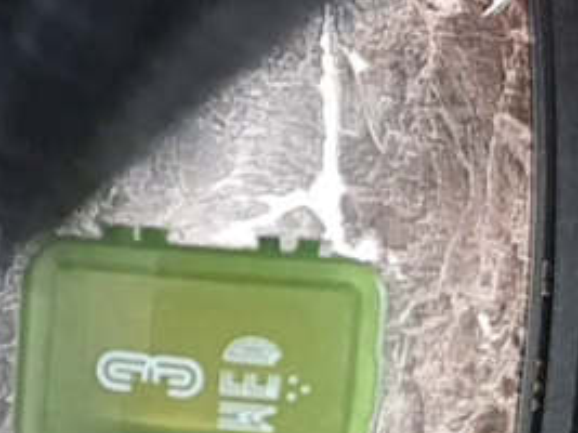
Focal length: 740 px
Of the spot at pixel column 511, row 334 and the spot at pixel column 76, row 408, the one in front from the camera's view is the spot at pixel column 76, row 408.
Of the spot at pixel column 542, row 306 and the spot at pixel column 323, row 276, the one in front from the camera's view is the spot at pixel column 323, row 276.
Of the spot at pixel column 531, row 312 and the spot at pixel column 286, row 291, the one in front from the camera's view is the spot at pixel column 286, row 291.
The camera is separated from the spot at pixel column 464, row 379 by 31 centimetres.
